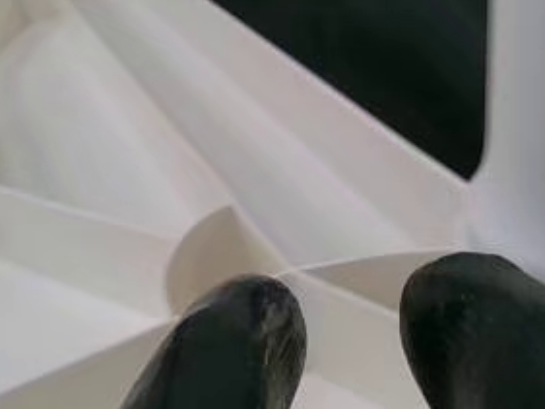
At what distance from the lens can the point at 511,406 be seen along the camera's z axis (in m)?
0.069

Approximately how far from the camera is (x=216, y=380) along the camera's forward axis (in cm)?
7.0

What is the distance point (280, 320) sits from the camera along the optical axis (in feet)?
0.276

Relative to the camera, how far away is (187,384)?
70mm

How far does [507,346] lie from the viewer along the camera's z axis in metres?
0.074

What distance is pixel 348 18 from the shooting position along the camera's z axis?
1.222 feet

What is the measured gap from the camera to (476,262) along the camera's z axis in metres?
0.090
